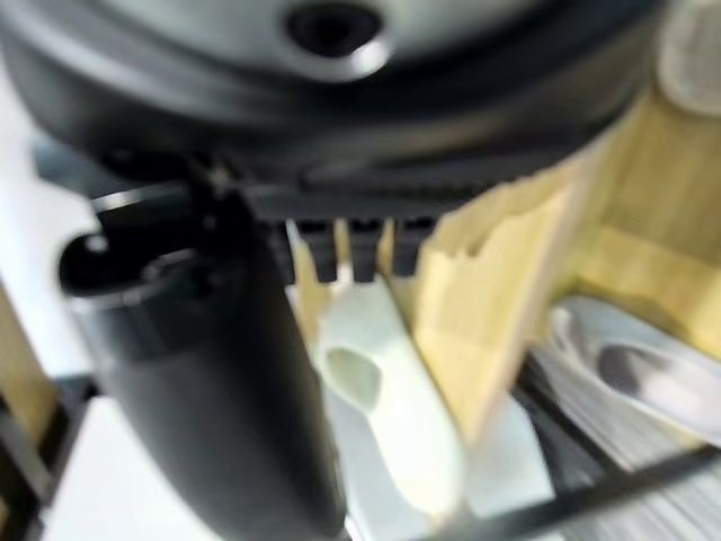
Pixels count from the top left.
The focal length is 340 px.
> Which one is closer up, the surface at <309, 228> or the surface at <245, 497>?
the surface at <245, 497>
> Distance, the surface at <304, 450> to the surface at <358, 274>? Measure in cm. Round it.
around 8 centimetres
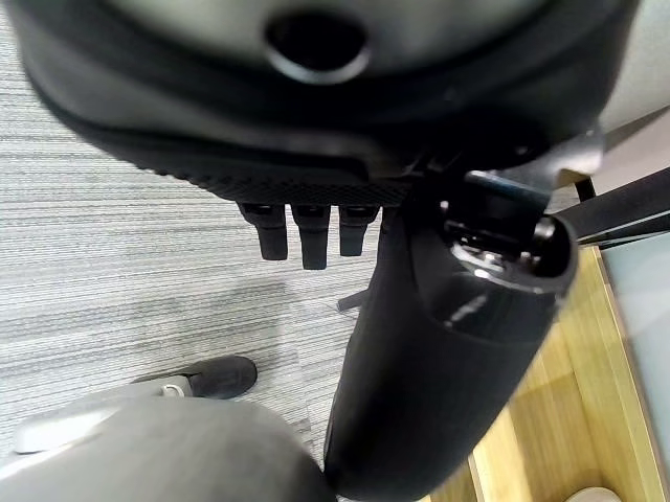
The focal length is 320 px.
> Which one is closer up, the surface at <533, 477> or the surface at <230, 419>?
the surface at <230, 419>
> Distance, the surface at <623, 372> to the surface at <352, 191>? Measure in cm. Round it.
around 48 centimetres
